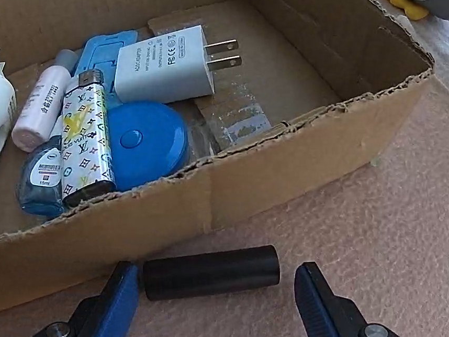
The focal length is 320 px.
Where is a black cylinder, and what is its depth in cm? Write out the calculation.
Pixel: (210, 272)
Opposite edges: (207, 253), (213, 295)
Apparent size = √((213 - 207)² + (295 - 253)²) = 42 px
Physical size ≈ 1.6 cm
Depth = focal length · physical size / apparent size = 320 · 1.6 / 42 = 12.2 cm
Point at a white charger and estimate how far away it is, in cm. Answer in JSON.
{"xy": [166, 69], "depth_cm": 14.5}
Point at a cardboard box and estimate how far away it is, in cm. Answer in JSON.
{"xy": [267, 181], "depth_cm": 10.6}
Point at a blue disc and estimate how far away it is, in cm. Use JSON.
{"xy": [145, 143], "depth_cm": 13.8}
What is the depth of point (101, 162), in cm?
11.7
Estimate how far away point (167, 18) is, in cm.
20.3
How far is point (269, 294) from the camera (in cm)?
12.7
